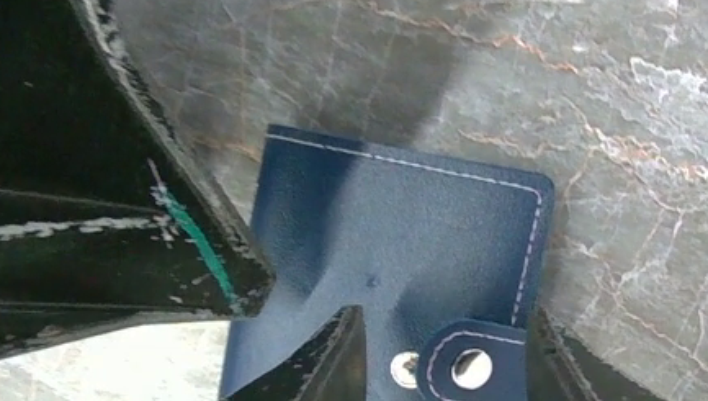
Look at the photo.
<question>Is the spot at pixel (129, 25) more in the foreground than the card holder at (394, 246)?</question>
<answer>No</answer>
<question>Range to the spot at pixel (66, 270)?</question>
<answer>130 millimeters</answer>
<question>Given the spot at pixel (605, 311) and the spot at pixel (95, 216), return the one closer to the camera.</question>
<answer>The spot at pixel (95, 216)</answer>
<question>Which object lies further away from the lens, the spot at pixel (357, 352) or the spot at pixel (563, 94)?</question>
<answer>The spot at pixel (563, 94)</answer>
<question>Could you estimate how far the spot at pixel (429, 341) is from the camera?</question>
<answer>167 millimeters</answer>
